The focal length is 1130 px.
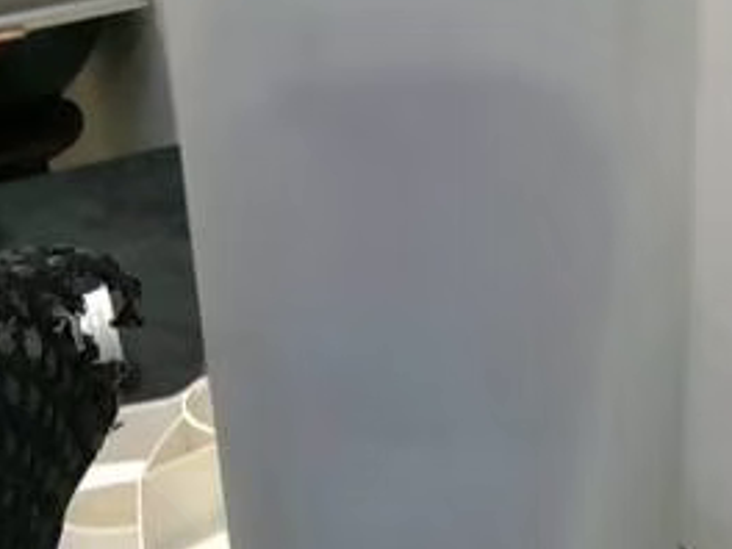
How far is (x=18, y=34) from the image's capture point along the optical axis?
0.880 m

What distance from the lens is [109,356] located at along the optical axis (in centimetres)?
9.4

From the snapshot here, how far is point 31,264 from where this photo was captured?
3.68 inches

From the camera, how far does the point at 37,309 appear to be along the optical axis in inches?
3.43

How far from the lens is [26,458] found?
0.265ft

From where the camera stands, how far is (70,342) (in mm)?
89
